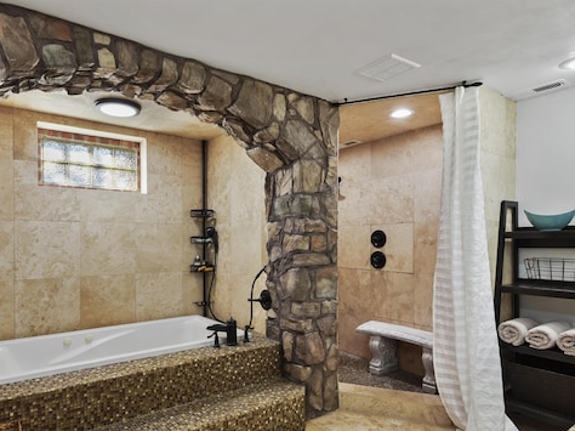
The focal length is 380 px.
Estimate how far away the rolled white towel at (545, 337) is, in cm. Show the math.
Opposite edges: (525, 336), (569, 328)
Real size ≈ 28.7 cm
Apparent size = √((569 − 525)² + (336 − 328)²) = 45 px
Depth = focal length × real size ÷ apparent size = 380 × 28.7 ÷ 45 = 242.4 cm
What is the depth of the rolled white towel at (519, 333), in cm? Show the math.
Opposite edges: (498, 325), (537, 325)
Real size ≈ 26.1 cm
Apparent size = 537 − 498 = 39 px
Depth = focal length × real size ÷ apparent size = 380 × 26.1 ÷ 39 = 254.3 cm
